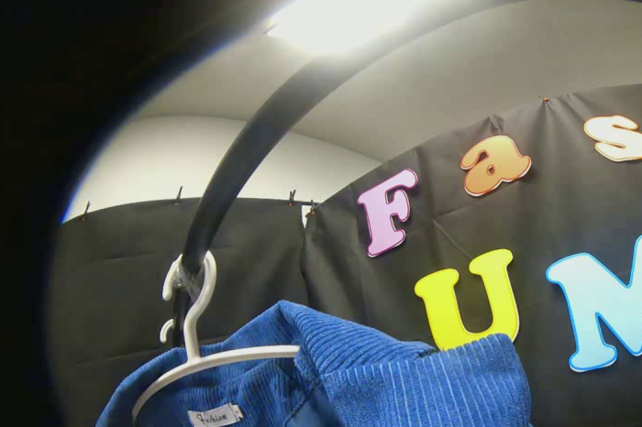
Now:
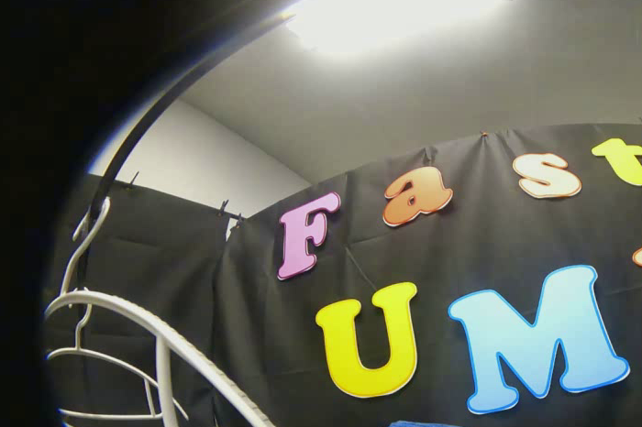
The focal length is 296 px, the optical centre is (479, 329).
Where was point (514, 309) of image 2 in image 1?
[609, 270]
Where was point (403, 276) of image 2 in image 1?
[496, 243]
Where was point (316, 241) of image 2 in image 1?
[401, 217]
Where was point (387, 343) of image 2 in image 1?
[488, 307]
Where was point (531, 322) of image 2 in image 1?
[626, 282]
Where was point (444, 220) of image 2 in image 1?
[527, 187]
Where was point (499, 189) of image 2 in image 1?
[575, 154]
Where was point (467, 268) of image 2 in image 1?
[559, 233]
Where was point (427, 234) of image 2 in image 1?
[513, 201]
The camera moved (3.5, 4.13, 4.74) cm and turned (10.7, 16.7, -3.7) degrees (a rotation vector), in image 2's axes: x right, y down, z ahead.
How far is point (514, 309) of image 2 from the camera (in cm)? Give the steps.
In image 1: (609, 270)
Lens distortion: too large to triangulate
Depth by eye ~ 70.8 cm
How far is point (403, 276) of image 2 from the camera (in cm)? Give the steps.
In image 1: (496, 243)
Lens distortion: too large to triangulate
Depth by eye ~ 80.3 cm
